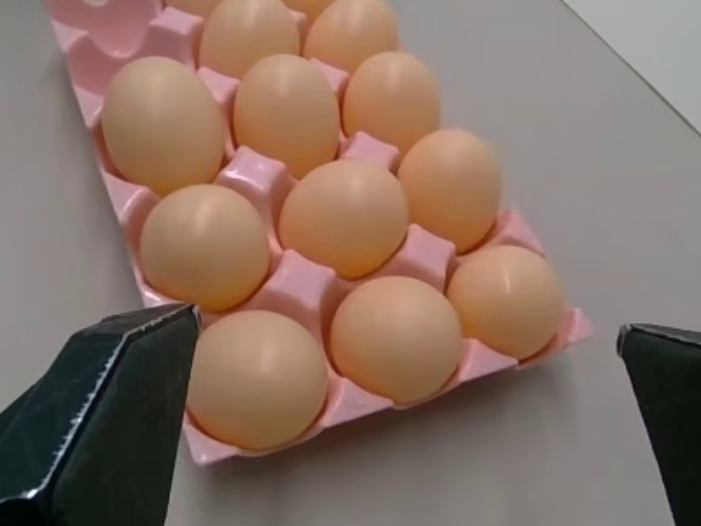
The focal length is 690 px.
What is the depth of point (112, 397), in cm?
6.7
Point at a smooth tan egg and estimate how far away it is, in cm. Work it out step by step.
Pixel: (159, 117)
Opposite edges: (104, 141), (216, 107)
Apparent span = √((216 - 104)² + (141 - 107)²) = 117 px
Real span ≈ 3.8 cm
Distance from the camera = focal length × real span / apparent span = 690 × 3.8 / 117 = 22.4 cm
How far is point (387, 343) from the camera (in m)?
0.197
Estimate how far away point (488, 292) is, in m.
0.218
